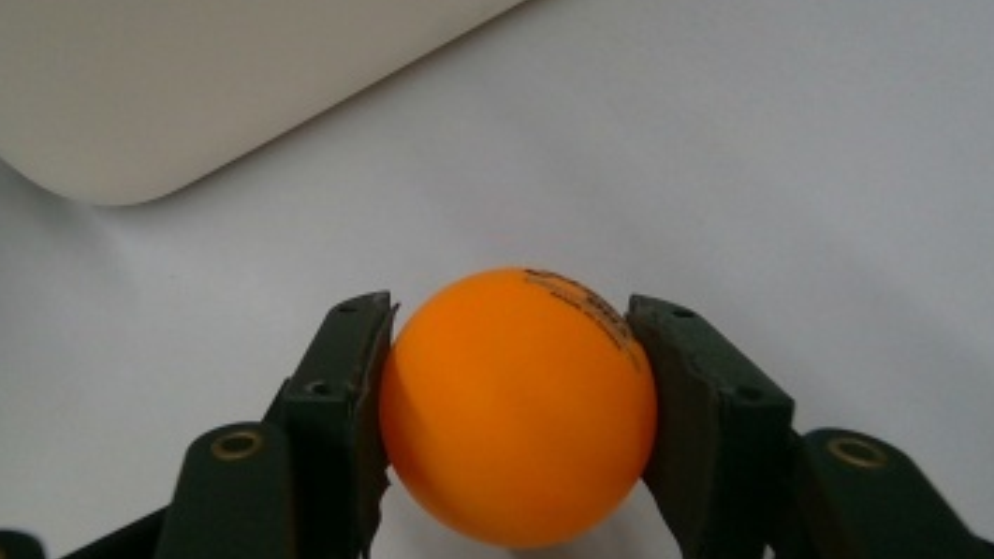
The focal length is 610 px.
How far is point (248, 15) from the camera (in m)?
0.14
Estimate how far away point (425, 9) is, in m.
0.17
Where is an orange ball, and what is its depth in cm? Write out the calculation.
Location: (515, 405)
Edges: (416, 311), (614, 509)
Apparent span = √((614 − 416)² + (509 − 311)²) = 280 px
True span ≈ 3.2 cm
Depth = focal length × true span / apparent span = 610 × 3.2 / 280 = 7.0 cm
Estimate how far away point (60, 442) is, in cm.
14.9
